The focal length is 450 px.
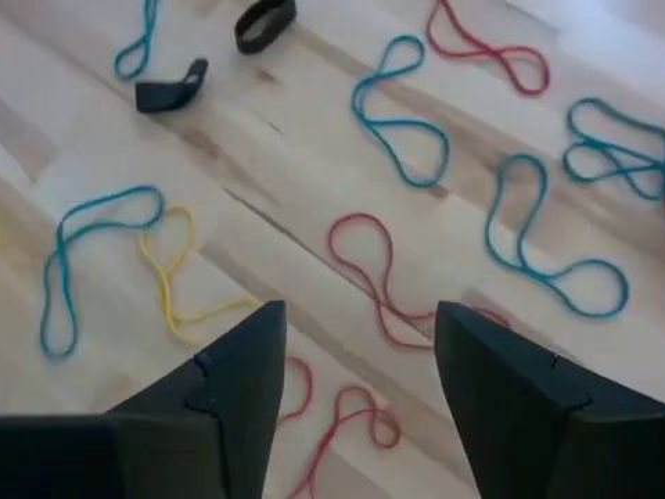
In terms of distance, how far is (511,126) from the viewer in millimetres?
306

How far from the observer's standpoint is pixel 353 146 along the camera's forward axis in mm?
310

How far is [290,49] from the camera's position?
32.8 cm

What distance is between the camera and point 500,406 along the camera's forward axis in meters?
0.076

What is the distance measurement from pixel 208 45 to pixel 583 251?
0.298 metres

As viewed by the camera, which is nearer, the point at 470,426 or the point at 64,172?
the point at 470,426

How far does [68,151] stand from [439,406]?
1.010 feet

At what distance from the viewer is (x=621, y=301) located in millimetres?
279

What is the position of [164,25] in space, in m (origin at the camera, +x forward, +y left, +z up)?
(0.339, 0.128, 0.170)

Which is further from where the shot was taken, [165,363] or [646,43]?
[646,43]

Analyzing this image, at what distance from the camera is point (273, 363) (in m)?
0.089

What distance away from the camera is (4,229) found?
31.1cm

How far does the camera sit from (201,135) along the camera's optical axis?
1.042 ft

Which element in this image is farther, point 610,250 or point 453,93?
point 453,93

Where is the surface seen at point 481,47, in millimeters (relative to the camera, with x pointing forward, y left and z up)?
(320, -105, 143)

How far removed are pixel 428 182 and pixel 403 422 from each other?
0.501ft

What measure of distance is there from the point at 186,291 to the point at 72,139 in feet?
0.475
